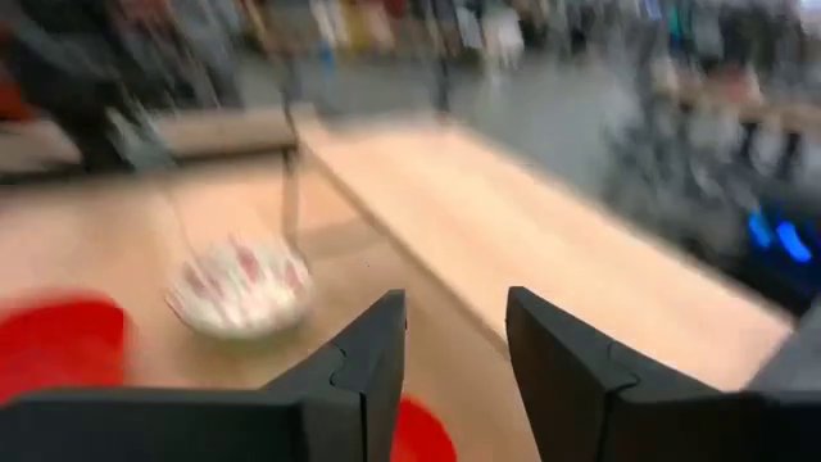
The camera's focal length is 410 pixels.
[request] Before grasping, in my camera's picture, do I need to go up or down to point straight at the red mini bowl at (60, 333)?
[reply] down
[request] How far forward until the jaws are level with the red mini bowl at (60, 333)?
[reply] around 193 millimeters
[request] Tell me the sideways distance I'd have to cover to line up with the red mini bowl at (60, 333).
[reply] left 305 millimeters
